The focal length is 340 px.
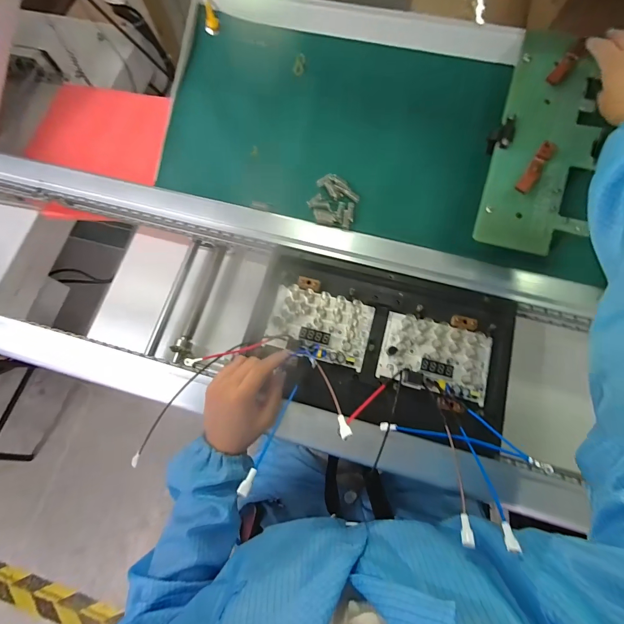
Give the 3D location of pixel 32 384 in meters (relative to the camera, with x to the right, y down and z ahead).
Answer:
(-0.950, 0.247, 1.155)

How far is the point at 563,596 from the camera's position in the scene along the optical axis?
205mm

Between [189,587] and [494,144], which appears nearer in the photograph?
[189,587]

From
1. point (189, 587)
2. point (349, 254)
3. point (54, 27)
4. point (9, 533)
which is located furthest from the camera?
point (9, 533)

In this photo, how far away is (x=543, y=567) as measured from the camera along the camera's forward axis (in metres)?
0.231

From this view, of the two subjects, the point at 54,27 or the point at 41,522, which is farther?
the point at 41,522

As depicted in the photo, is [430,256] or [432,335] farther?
[430,256]

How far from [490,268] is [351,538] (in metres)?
0.390

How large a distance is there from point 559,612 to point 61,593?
1.413 metres

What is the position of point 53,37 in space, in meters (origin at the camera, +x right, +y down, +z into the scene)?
(-0.535, -0.567, 0.701)

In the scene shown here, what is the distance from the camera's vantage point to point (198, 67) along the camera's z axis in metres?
0.540

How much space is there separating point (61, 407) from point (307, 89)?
51.89 inches

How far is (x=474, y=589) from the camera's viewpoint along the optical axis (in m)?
0.237

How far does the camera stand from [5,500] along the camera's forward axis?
110.6cm

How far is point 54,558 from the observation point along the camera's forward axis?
1.068m

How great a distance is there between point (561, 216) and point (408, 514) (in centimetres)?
45.5

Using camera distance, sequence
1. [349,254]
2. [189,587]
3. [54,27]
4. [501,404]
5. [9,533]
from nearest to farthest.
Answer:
[189,587] → [501,404] → [349,254] → [54,27] → [9,533]

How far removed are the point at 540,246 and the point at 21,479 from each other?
1.566 metres

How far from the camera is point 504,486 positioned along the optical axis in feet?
1.329

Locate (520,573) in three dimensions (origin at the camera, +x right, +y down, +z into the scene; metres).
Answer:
(0.143, 0.179, 0.232)

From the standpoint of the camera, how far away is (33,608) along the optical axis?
1.045 metres

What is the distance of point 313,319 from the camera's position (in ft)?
1.508

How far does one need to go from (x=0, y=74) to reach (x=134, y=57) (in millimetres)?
281
